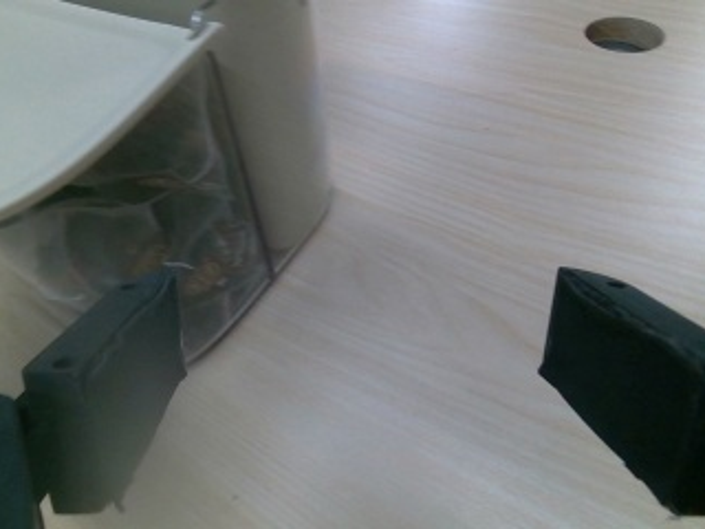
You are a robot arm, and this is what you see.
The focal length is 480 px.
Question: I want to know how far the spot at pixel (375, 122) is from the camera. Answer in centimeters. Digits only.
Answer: 29.9

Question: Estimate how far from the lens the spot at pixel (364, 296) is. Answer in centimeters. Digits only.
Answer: 22.0

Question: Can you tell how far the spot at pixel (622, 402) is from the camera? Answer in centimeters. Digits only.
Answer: 8.1

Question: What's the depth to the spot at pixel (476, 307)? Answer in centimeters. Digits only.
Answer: 21.3

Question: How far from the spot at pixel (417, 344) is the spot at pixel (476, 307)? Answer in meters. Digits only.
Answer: 0.032

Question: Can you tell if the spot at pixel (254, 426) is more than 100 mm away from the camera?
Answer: Yes

